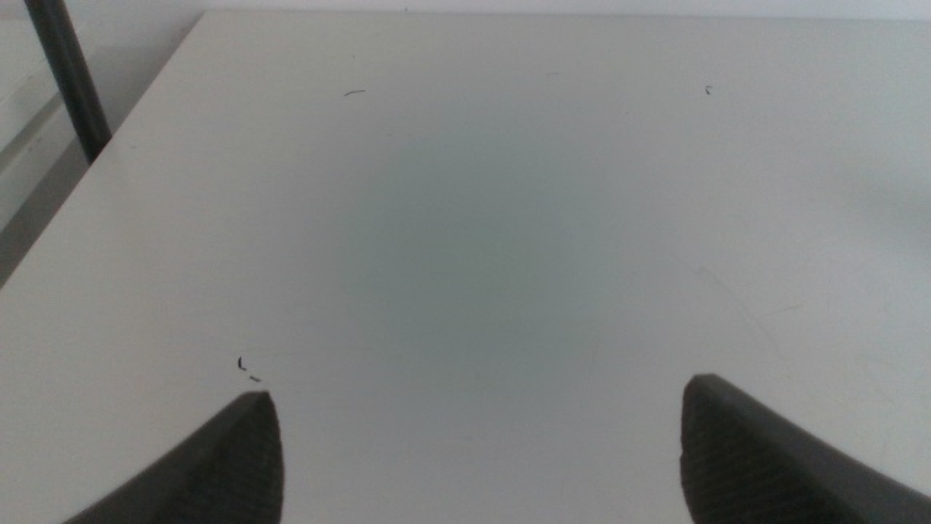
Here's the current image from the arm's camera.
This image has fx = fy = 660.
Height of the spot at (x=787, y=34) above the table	0 centimeters
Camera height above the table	22 centimeters
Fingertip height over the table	12 centimeters
